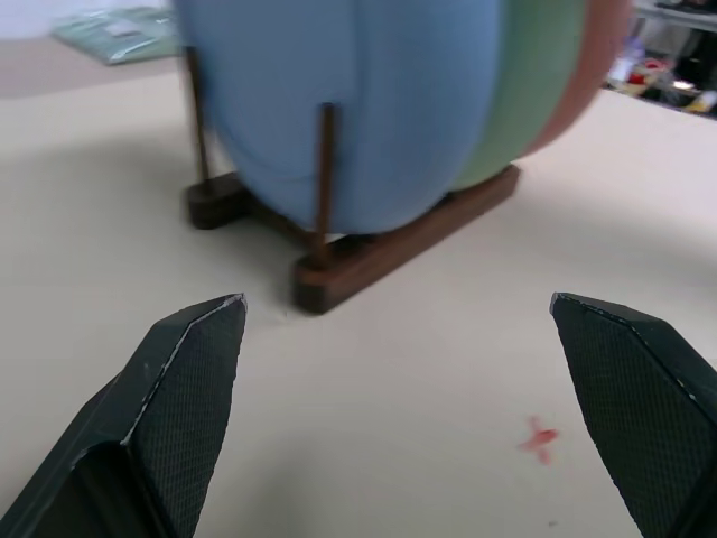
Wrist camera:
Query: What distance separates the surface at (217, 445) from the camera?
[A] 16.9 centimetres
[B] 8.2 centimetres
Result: [B] 8.2 centimetres
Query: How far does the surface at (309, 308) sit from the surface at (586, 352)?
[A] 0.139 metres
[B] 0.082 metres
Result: [A] 0.139 metres
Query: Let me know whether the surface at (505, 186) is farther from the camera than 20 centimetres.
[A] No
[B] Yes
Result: [B] Yes
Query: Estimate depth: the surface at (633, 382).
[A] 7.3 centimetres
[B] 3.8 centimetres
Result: [A] 7.3 centimetres
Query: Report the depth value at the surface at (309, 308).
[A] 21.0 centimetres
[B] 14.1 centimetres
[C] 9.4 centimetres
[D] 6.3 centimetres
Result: [A] 21.0 centimetres
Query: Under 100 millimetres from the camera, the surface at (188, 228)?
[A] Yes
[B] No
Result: [B] No
